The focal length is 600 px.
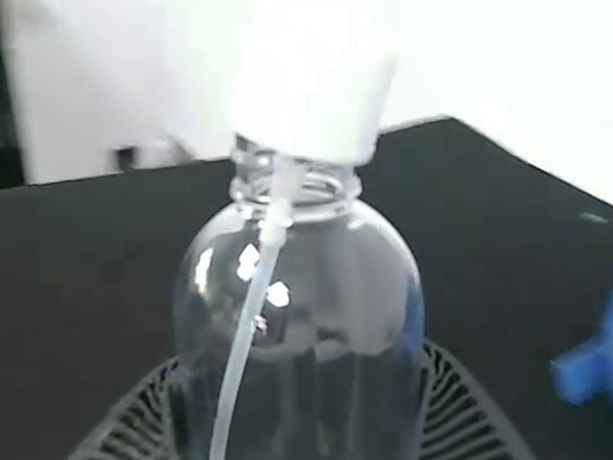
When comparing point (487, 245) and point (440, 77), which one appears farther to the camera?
point (440, 77)

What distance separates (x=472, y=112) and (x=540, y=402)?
0.361m

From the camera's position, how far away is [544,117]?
509mm

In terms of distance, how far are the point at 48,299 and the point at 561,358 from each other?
0.242 metres

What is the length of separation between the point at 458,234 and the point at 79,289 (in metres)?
0.222

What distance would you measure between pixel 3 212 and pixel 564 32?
0.417 meters

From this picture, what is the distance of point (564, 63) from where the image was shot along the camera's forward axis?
481mm

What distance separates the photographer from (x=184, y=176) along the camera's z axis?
0.372 meters

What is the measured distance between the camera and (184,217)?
0.335 meters

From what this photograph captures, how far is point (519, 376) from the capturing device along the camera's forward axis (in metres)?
0.273

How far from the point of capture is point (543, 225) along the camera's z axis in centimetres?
38.6

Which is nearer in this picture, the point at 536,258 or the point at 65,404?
the point at 65,404

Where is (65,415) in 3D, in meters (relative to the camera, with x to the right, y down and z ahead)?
(-0.089, 0.069, 0.225)

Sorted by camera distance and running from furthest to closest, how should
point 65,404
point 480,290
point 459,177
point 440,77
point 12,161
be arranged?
point 12,161
point 440,77
point 459,177
point 480,290
point 65,404

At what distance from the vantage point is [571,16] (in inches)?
18.32

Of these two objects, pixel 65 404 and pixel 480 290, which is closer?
pixel 65 404

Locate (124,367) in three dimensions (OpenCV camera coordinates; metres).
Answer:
(-0.074, 0.056, 0.245)

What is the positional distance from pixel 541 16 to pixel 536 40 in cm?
1.9

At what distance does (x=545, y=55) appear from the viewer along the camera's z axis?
49.1 cm

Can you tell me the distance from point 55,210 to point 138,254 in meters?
0.064

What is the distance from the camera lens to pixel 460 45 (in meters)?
0.550

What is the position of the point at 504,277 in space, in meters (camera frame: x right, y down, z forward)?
(0.113, 0.027, 0.339)

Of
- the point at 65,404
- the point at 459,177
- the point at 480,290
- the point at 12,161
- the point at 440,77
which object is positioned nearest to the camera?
the point at 65,404
